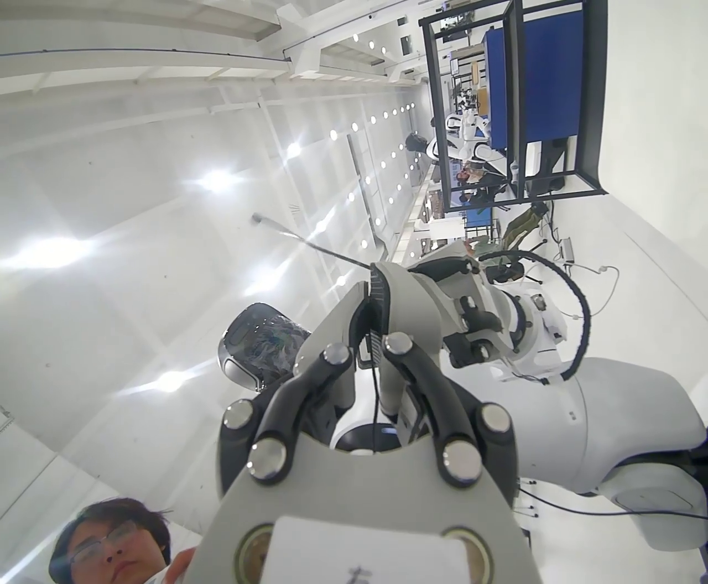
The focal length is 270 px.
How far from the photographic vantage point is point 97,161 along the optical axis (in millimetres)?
3315

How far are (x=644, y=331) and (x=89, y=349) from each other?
579.6 cm

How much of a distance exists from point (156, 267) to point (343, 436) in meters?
4.97

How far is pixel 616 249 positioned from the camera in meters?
1.58

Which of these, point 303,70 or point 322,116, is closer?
point 303,70

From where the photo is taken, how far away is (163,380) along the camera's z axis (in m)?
4.18

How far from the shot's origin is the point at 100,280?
11.278 ft

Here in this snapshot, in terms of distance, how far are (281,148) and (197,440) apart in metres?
6.14

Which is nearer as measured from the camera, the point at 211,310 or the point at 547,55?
the point at 547,55

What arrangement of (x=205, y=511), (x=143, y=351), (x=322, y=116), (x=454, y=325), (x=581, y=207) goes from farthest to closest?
1. (x=322, y=116)
2. (x=205, y=511)
3. (x=143, y=351)
4. (x=581, y=207)
5. (x=454, y=325)

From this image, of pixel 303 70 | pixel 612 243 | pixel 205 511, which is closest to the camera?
pixel 612 243

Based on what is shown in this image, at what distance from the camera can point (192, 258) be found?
4.50 metres

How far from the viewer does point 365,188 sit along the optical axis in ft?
25.74

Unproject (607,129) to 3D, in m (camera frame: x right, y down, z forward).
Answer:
(0.531, -0.336, 0.565)

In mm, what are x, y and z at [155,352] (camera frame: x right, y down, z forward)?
(-3491, 1179, 4083)

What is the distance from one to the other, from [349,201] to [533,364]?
25.306 feet

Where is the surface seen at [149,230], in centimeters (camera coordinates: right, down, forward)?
(-345.9, -78.1, 392.2)

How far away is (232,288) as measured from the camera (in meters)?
5.14

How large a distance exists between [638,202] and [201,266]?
17.855ft

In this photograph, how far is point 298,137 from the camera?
19.965 feet

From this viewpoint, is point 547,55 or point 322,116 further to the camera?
point 322,116

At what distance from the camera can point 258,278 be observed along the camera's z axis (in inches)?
220.19

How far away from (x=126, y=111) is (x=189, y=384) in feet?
14.85
